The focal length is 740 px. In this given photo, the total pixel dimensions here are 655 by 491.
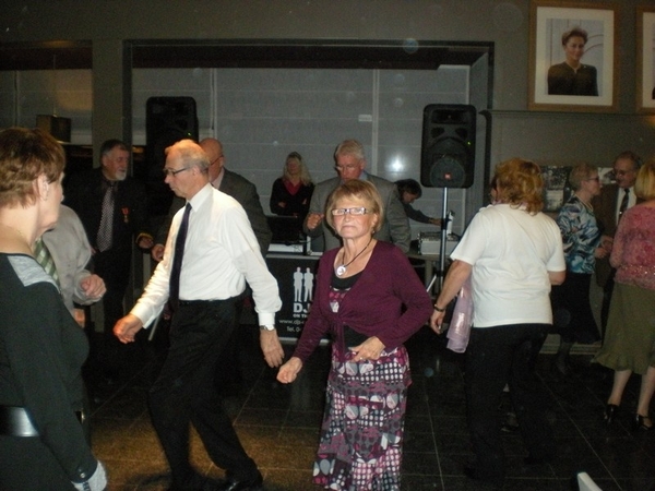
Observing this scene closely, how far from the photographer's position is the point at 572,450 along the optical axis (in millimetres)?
4223

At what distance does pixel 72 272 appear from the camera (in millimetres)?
3561

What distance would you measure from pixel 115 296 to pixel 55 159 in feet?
13.1

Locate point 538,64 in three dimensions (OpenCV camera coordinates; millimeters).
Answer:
(1863, -1593, 6504)

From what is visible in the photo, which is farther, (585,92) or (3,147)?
(585,92)

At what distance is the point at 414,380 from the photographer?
570cm

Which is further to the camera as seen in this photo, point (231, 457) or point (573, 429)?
point (573, 429)

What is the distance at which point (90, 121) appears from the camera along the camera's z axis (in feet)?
35.8

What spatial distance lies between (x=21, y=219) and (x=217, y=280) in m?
1.58

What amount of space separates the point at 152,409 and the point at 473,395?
1.52 meters

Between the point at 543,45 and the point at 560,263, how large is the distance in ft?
11.3

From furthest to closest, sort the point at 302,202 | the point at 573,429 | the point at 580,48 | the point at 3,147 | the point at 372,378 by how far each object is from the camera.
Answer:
1. the point at 302,202
2. the point at 580,48
3. the point at 573,429
4. the point at 372,378
5. the point at 3,147

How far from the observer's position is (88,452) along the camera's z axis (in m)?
1.69

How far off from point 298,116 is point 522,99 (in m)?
4.60

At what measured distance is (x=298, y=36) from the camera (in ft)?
21.7

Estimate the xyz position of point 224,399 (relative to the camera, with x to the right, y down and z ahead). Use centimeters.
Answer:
(-72, 107, 512)

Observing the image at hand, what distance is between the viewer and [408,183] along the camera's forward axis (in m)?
9.71

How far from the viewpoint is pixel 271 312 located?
3.33m

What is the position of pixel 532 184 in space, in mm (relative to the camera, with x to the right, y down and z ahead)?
(984, -291, 3547)

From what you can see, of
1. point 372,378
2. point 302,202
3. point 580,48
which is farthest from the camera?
point 302,202

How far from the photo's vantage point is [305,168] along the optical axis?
32.5 feet

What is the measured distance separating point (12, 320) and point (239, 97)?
366 inches

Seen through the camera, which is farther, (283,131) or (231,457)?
(283,131)
